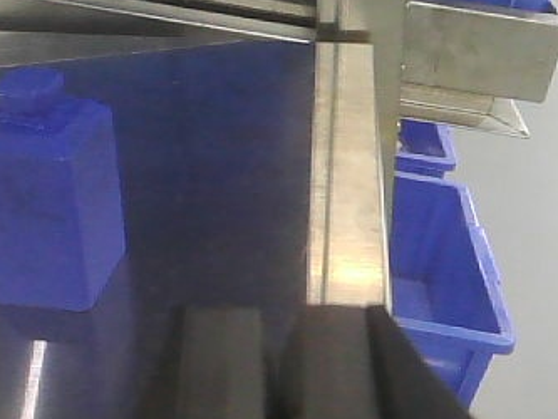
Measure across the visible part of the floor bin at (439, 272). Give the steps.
Real size ≈ 35.3 cm
Edge pixels: (414, 173), (473, 398)
Apparent size = sqrt((473 - 414)^2 + (398 - 173)^2) = 233 px
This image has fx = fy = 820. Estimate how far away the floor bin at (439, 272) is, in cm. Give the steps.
Depth = focal length * real size / apparent size = 820 * 35.3 / 233 = 124.2 cm
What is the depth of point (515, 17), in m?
0.62
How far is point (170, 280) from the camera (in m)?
0.34
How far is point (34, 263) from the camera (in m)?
0.31
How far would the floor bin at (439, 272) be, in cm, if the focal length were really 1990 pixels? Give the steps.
Depth = focal length * real size / apparent size = 1990 * 35.3 / 233 = 301.5 cm
